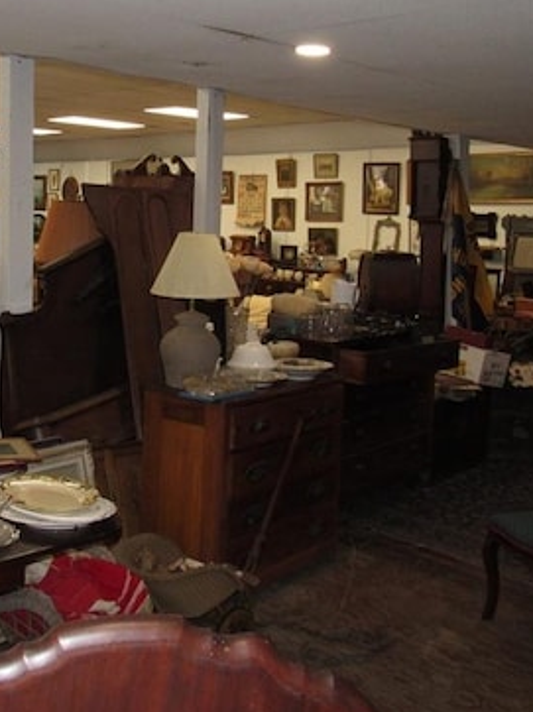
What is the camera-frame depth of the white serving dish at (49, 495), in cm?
238.1
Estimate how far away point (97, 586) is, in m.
2.625
